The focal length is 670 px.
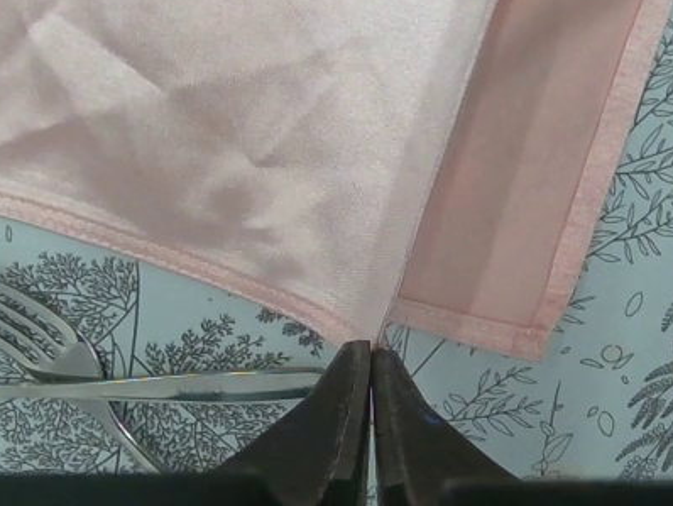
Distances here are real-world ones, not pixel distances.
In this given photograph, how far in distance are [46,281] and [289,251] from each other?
2.98 inches

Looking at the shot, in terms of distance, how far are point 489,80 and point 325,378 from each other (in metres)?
0.10

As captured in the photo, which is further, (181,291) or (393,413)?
(181,291)

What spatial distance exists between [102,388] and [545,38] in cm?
16.6

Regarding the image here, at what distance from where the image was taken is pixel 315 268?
0.630 feet

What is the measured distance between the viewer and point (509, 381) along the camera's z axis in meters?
0.20

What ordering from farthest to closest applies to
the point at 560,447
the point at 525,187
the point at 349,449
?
the point at 560,447 > the point at 525,187 > the point at 349,449

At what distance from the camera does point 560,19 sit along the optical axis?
17.1 centimetres

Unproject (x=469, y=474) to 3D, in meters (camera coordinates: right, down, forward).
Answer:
(0.016, 0.026, 0.077)

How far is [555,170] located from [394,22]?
0.193 feet

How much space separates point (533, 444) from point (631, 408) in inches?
1.26

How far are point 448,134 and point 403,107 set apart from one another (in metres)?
0.01

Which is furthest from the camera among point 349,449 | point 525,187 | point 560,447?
point 560,447

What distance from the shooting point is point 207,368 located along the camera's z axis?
20.7 centimetres

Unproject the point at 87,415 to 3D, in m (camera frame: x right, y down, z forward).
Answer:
(-0.080, 0.052, 0.215)

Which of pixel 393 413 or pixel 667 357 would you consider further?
pixel 667 357

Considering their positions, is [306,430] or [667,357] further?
[667,357]

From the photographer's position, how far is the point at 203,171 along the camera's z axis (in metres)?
0.19

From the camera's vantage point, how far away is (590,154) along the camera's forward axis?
178 mm

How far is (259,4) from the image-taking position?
17.8cm

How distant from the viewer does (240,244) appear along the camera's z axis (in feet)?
0.64

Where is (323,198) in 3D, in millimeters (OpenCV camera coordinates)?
(-3, -15, 187)

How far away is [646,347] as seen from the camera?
0.629 feet
